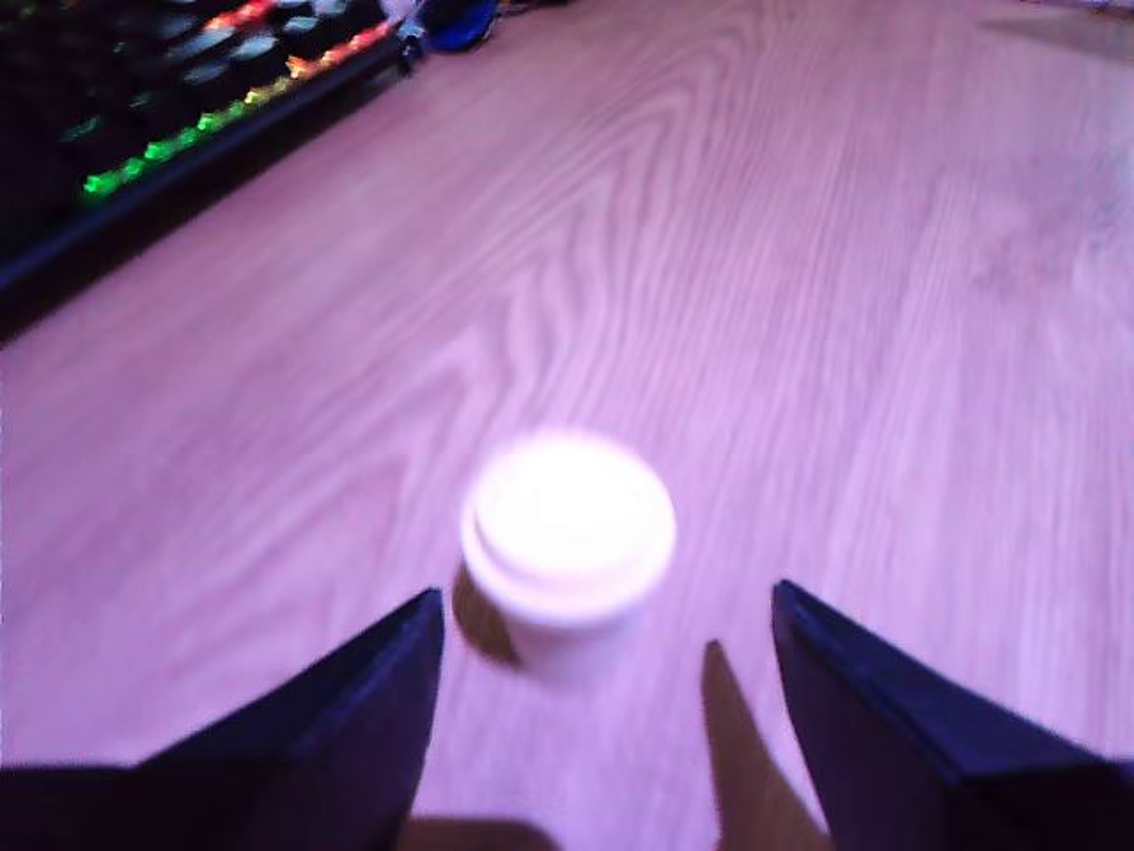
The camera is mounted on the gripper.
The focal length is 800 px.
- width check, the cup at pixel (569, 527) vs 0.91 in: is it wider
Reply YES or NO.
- YES
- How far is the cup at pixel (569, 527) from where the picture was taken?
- Approximately 132 mm.
